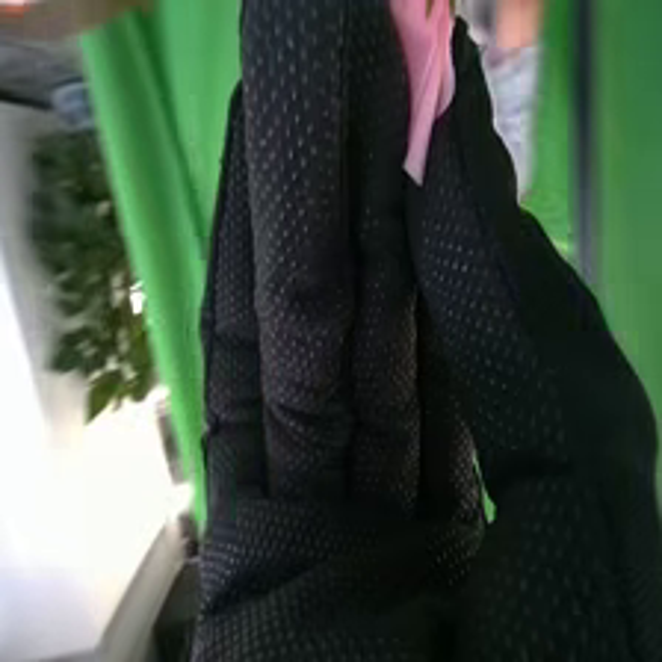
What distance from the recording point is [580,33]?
327 mm

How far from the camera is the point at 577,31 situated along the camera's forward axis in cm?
32.7

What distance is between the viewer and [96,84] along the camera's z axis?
867mm

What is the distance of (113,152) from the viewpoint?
0.919 meters

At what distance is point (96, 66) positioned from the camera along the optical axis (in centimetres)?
85.5

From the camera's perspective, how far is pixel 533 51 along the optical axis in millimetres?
698

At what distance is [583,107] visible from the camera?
0.333 m

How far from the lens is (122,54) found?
0.900 meters

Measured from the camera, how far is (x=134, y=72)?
3.052 feet
